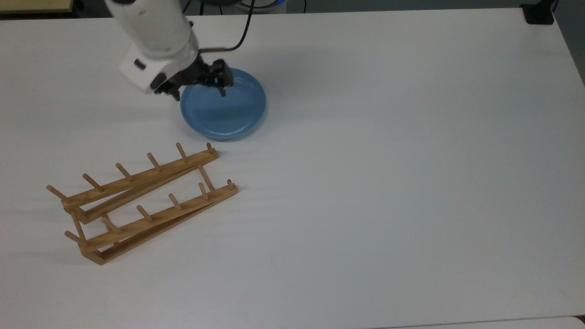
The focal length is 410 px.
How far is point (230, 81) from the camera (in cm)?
77.0
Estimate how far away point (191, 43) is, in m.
0.629
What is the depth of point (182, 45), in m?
0.609
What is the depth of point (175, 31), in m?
0.579
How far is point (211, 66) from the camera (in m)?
0.737
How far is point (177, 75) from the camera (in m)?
0.677
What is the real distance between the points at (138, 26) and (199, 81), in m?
0.217
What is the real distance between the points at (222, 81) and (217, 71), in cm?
4.8
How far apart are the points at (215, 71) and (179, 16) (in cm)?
17.8
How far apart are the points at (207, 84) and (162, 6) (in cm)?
24.1
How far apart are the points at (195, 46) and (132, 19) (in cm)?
14.0
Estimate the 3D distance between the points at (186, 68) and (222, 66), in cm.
8.3
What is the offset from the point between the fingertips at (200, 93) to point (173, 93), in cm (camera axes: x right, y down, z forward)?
-4.4, 0.5, -3.5
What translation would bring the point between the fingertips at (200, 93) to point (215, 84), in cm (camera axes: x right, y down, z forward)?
4.3, -0.8, -5.8
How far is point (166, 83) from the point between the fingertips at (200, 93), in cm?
7.3
